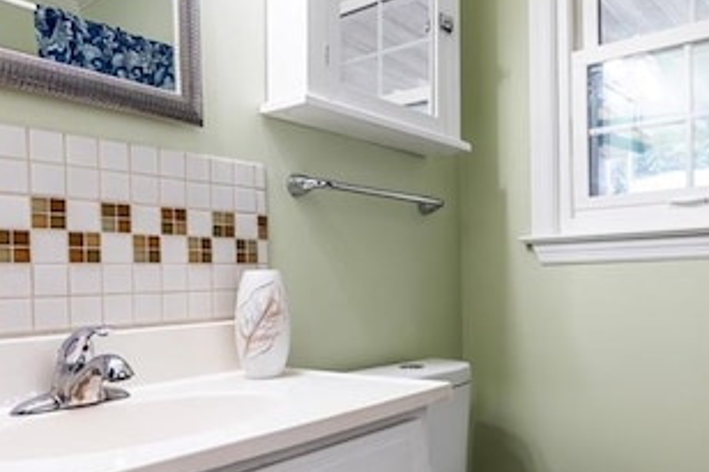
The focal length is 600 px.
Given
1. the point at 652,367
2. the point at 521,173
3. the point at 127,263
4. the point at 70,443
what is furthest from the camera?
the point at 521,173

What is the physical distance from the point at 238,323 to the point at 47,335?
0.28 metres

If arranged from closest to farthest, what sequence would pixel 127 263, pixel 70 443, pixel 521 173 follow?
pixel 70 443, pixel 127 263, pixel 521 173

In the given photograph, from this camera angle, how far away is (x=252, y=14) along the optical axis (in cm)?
134

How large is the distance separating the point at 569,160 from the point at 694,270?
1.48ft

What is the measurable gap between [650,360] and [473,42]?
3.40 feet

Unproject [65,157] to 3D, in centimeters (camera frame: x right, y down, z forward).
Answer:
(-43, -11, 108)

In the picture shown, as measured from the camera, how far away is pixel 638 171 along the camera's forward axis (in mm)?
1455

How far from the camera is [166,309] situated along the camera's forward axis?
1.16 meters

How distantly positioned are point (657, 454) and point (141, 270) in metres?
1.19

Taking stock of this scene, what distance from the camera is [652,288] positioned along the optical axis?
53.1 inches

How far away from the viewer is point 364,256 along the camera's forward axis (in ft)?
4.93

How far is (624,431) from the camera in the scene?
137cm

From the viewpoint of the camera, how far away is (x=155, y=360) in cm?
111

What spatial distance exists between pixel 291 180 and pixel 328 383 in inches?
18.9

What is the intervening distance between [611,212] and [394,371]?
0.69 metres

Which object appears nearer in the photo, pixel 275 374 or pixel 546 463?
pixel 275 374

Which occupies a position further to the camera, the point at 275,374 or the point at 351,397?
the point at 275,374

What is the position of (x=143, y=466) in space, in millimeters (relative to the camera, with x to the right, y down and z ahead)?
(-185, 214, 595)

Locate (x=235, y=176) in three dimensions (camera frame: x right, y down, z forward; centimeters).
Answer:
(-21, -11, 128)

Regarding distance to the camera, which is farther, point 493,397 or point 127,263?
point 493,397

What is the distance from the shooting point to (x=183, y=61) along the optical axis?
4.01ft

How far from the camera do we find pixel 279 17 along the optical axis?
1.33 meters
